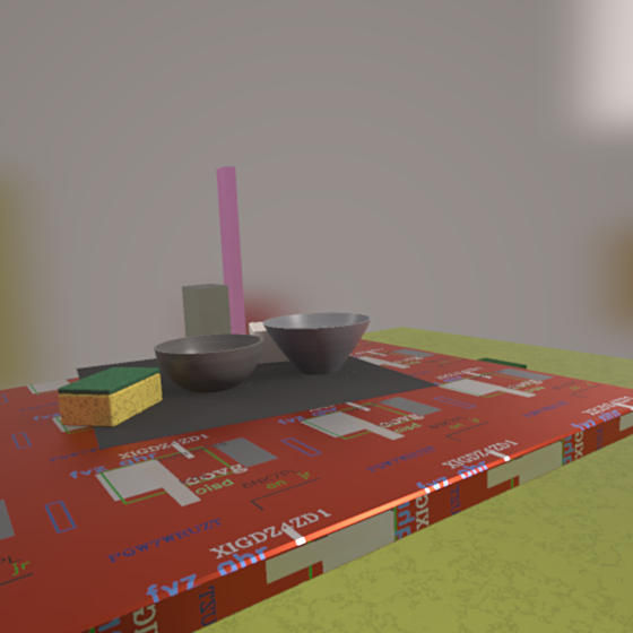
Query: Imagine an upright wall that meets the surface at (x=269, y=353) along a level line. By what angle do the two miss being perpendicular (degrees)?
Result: 90°.
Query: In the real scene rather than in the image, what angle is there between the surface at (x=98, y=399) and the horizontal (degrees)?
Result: 88°.
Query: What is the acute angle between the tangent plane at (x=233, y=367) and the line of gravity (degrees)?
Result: 24°.
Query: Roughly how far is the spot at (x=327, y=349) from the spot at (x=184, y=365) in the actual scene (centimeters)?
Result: 18 cm.
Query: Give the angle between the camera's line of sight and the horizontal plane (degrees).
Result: 8°.
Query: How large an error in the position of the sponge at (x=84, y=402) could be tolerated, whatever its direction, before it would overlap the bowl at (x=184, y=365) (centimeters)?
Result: 1 cm.
